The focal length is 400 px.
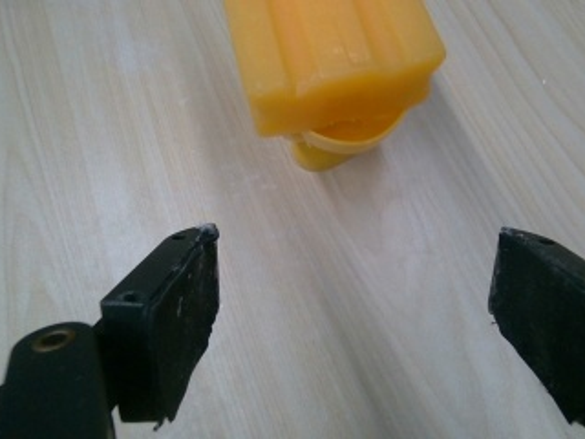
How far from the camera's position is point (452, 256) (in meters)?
0.195

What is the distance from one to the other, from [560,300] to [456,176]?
148 millimetres

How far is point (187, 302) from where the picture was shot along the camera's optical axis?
3.13 inches

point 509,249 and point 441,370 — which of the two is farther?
point 441,370

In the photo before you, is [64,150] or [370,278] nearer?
[370,278]

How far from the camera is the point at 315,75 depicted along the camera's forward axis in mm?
133

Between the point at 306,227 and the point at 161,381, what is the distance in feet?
0.463

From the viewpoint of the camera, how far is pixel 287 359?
0.185 m

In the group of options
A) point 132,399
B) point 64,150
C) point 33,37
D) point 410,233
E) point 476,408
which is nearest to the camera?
point 132,399

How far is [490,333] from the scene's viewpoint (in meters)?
0.182

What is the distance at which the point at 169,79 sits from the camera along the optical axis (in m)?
0.243

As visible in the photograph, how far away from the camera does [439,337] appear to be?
0.183 meters

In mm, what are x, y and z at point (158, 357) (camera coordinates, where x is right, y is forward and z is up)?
(-23, 68, -23)

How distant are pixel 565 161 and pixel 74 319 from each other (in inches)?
10.55

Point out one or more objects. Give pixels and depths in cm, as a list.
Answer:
- toy block [337,63]: 13.4 cm

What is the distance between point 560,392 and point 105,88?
262 millimetres

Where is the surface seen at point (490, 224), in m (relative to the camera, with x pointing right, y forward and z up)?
(0.103, 0.199, -0.002)

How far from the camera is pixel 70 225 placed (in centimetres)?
21.5
